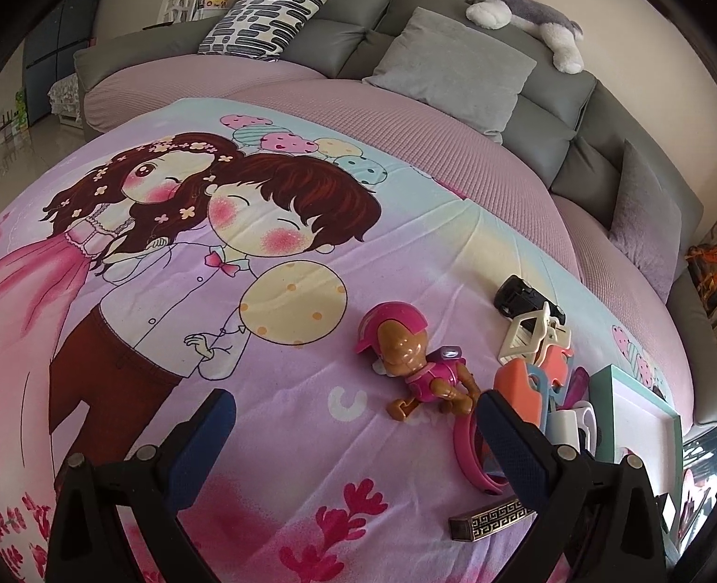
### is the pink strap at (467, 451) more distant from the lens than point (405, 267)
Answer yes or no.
no

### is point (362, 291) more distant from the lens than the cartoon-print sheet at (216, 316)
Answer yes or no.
yes

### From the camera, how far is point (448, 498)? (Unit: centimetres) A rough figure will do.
12 centimetres, roughly.

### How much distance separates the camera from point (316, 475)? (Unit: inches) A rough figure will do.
I'd say 4 inches.

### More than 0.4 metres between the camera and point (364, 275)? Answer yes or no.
no

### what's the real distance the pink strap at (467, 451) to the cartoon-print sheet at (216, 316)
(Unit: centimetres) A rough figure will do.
16 centimetres or so.

